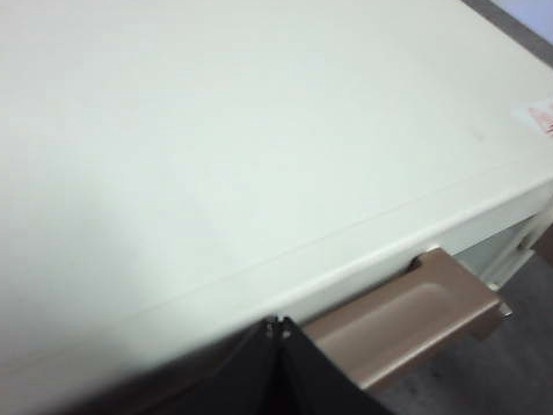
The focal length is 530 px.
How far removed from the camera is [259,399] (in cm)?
9.1

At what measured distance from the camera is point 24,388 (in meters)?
0.11

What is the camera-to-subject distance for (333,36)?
24.7 centimetres

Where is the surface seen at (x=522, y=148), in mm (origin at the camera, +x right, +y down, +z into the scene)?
(99, -24, 215)

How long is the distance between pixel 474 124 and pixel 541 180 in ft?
0.12

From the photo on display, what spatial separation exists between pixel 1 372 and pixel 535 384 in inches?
15.12

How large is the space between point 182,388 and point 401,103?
0.472 ft

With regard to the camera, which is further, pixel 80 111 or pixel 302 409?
pixel 80 111

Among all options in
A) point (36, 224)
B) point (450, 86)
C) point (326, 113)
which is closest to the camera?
point (36, 224)

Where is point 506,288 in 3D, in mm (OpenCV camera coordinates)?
(197, 69, 451)

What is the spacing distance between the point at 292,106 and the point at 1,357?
0.429 feet

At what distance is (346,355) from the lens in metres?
0.14

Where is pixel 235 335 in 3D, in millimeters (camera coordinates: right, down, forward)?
(-10, 33, 135)

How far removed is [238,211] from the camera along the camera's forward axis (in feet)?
0.52

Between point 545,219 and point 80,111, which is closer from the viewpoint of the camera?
point 80,111

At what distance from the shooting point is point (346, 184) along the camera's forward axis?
17.6cm

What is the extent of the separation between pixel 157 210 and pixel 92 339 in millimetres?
43

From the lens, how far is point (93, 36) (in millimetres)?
208

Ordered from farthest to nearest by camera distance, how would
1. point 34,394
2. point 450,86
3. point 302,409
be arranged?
point 450,86 > point 34,394 > point 302,409

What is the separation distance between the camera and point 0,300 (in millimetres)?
125

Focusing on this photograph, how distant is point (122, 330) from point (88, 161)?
6.0cm

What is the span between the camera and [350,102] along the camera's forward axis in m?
0.21
